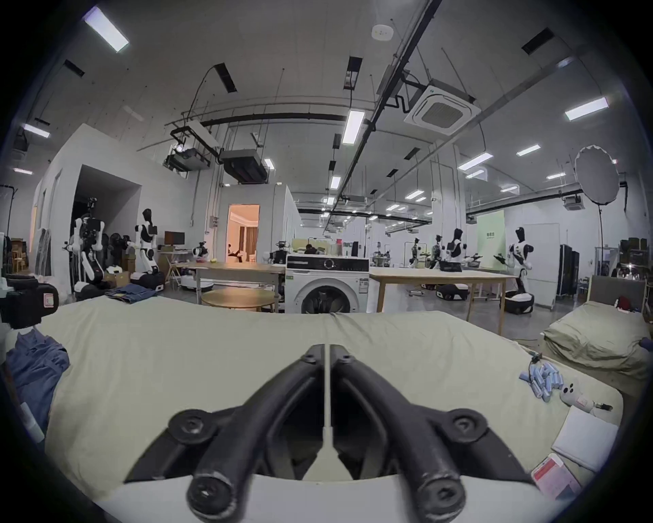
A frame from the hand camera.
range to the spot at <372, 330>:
0.71 meters
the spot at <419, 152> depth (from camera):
6.54 meters
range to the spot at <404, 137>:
5.69 meters
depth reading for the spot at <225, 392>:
0.31 meters
